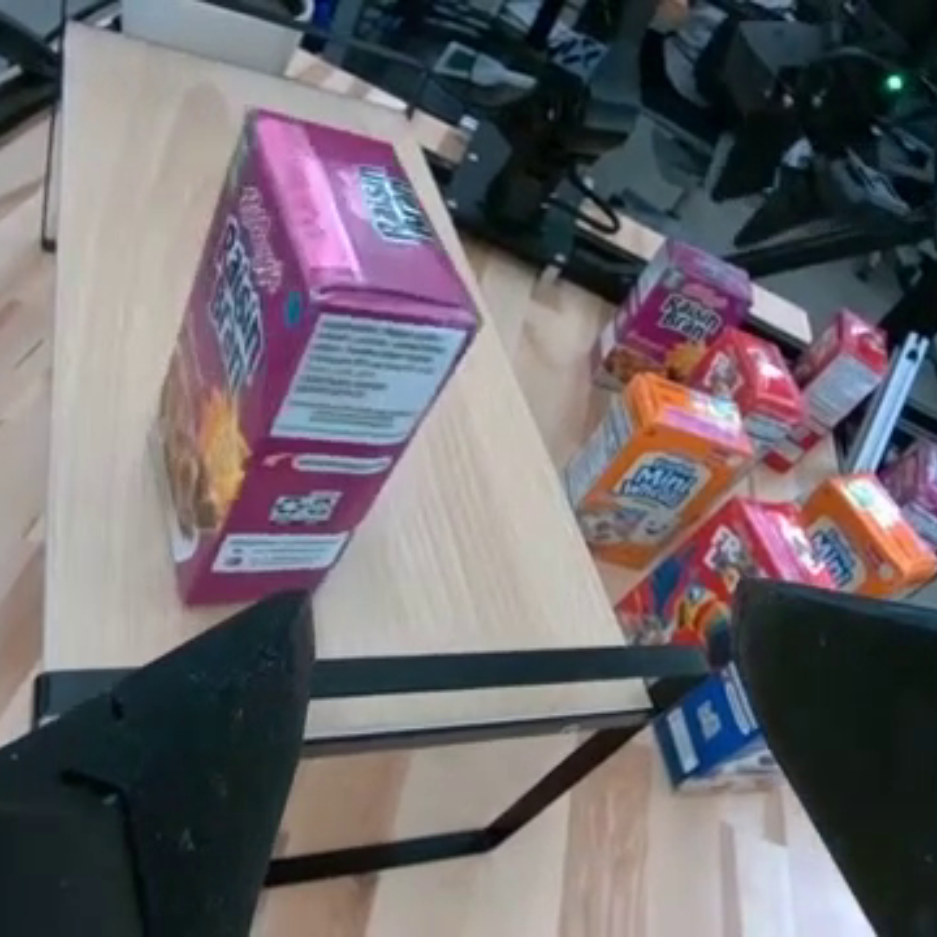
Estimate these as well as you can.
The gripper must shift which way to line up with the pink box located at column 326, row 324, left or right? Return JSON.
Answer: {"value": "left"}
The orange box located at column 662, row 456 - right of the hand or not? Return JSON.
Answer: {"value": true}
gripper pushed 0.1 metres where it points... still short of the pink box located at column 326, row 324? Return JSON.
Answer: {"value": false}
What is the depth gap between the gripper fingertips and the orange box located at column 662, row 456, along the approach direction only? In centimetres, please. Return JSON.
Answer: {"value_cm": 36.5}
